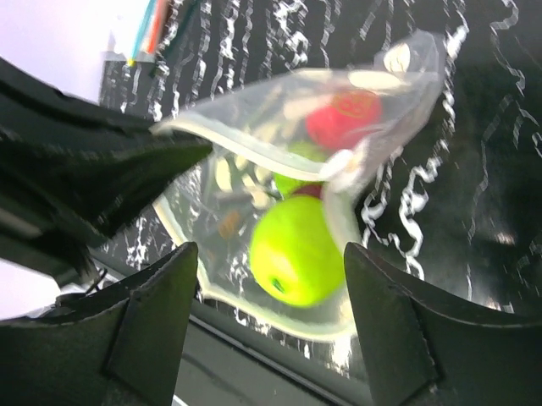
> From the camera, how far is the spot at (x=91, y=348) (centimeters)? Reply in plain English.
From where the picture was taken, the spot at (x=91, y=348) is about 6.1 centimeters away.
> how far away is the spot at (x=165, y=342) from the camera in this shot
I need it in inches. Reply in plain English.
The distance from the camera to the spot at (x=165, y=342) is 4.0 inches.
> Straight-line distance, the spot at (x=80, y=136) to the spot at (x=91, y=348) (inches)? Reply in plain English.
Straight-line distance, the spot at (x=80, y=136) to the spot at (x=91, y=348): 4.0 inches.
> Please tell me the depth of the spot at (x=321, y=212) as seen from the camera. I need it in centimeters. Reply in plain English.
The estimated depth of the spot at (x=321, y=212) from the camera is 23.7 centimeters.
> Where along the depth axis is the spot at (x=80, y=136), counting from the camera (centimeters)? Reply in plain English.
From where the picture was taken, the spot at (x=80, y=136) is about 13.3 centimeters away.
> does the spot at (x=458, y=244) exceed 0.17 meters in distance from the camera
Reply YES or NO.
YES
